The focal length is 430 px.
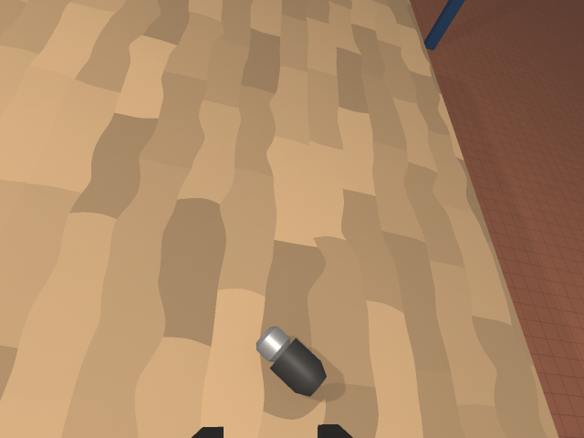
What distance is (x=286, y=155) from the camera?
0.338 meters

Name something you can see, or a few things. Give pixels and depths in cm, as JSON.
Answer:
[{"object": "plug", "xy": [291, 361], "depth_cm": 21.9}]

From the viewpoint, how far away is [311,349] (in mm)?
248

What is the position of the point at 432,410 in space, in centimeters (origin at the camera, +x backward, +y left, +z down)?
(-24.9, -8.1, 11.0)

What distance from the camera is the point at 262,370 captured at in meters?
0.232

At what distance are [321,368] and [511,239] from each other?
4.239 feet

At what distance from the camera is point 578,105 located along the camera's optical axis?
6.858 ft

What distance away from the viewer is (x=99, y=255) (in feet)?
0.796

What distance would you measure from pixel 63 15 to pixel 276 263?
276mm

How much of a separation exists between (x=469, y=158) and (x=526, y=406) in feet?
4.553

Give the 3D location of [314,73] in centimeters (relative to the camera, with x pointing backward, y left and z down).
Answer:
(-41.9, -2.2, -14.1)

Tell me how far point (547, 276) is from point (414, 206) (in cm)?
116.0

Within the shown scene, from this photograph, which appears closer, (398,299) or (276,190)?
(398,299)

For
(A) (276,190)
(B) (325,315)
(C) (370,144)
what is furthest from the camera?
(C) (370,144)

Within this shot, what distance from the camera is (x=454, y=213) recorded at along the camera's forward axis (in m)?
0.359

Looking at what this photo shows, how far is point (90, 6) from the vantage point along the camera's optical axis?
37.4cm

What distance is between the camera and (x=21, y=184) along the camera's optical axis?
0.254 meters

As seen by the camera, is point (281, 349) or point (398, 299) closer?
point (281, 349)
